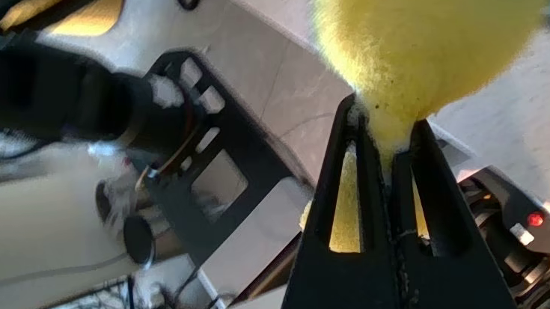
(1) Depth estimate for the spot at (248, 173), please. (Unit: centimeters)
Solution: 51.9 cm
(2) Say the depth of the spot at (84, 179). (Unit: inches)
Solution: 90.9 in
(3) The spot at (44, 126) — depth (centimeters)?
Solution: 42.5 cm
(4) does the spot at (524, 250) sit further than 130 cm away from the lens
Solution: no
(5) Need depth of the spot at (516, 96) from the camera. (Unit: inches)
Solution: 12.2 in
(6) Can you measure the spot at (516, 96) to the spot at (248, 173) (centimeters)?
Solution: 28.9 cm
